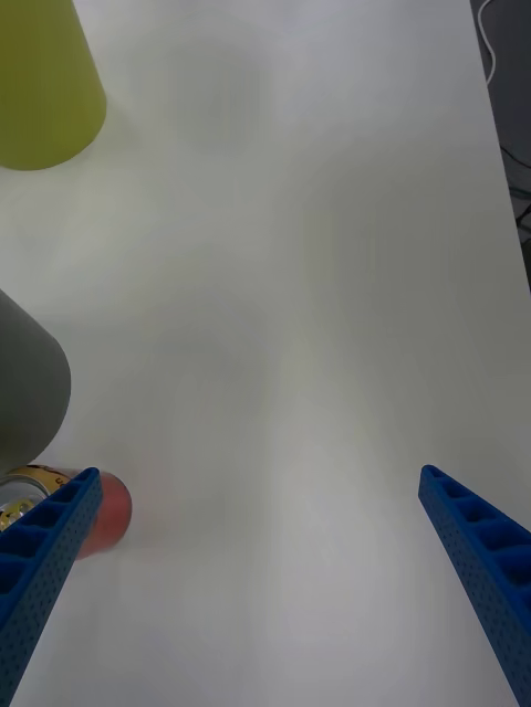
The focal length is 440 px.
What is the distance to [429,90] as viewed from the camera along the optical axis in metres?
0.49

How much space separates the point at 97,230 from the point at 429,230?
34.3 cm

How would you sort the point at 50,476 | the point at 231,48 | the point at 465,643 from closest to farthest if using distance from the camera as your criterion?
1. the point at 50,476
2. the point at 465,643
3. the point at 231,48

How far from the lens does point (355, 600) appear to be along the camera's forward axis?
340mm

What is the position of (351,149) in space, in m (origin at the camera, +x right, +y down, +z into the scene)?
(0.095, -0.225, 0.472)

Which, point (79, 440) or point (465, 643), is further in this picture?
point (79, 440)

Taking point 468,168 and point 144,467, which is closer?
point 144,467

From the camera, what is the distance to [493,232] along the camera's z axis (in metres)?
0.43

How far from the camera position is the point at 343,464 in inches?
14.62

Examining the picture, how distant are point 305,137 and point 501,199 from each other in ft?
0.71

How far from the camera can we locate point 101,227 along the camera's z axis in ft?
1.50

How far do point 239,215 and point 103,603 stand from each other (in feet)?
1.23

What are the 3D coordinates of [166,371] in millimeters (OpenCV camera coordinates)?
(-90, 15, 403)

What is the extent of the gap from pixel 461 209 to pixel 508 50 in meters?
1.57

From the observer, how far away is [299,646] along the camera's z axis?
33.2 cm

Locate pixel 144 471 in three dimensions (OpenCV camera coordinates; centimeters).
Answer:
(-10.4, 10.0, 37.7)

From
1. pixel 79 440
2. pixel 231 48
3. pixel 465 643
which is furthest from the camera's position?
pixel 231 48

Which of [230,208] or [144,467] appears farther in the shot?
[230,208]

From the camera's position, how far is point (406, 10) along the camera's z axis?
0.53 metres

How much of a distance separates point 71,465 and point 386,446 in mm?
277

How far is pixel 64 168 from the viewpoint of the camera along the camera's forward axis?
0.48 m

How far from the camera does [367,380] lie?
39.3 centimetres

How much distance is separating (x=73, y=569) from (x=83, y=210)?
35.2 centimetres
